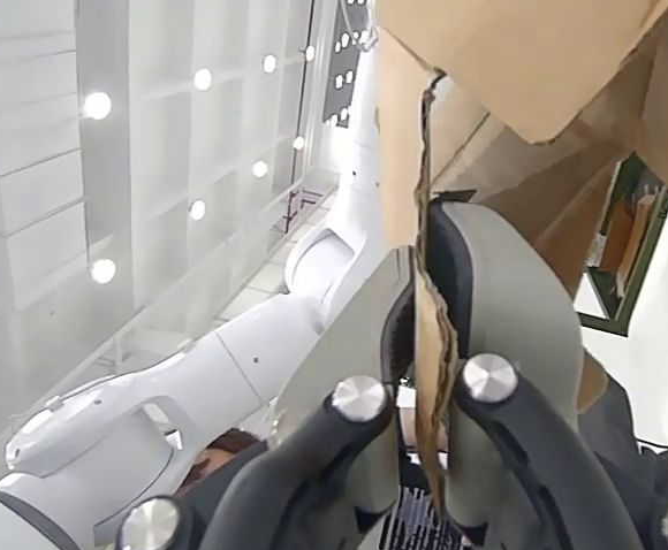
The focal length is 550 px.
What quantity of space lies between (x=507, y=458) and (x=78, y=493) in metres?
0.502

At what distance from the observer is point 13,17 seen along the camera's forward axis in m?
3.633

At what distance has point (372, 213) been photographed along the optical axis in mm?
473

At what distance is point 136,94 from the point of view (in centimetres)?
474.3

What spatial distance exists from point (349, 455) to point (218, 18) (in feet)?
19.168

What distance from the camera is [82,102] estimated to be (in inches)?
171.82

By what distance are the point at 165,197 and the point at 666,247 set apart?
5205 millimetres

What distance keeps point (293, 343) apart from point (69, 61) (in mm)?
4249

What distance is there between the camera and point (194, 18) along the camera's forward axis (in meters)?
4.990

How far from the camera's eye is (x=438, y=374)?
9.9cm

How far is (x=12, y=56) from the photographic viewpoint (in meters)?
3.716

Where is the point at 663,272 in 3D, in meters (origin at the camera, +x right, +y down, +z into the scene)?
(0.341, 0.000, 0.527)

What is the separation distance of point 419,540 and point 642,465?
0.344m

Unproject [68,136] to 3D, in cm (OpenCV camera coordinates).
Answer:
(-189.6, -98.7, 423.1)

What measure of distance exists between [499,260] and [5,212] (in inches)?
176.76

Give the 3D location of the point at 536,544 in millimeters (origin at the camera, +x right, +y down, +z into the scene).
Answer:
(26, 37, 71)

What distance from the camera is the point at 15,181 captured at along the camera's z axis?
4.001m

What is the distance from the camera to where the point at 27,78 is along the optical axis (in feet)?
12.607
